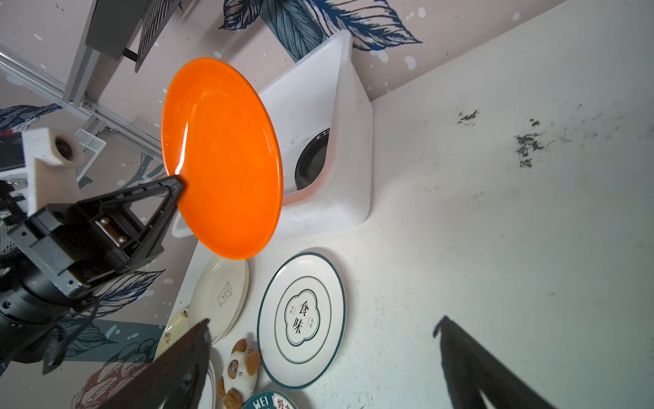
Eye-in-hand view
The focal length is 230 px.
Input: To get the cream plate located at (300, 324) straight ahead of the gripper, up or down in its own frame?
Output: Down
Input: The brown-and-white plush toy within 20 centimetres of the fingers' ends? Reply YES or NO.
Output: NO
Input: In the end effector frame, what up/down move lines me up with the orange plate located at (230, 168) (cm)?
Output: Up: 2.3 centimetres
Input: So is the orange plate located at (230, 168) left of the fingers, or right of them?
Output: Left
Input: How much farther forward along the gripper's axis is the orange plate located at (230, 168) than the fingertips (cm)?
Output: 12.5 centimetres
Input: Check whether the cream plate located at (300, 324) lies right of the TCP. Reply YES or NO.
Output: NO
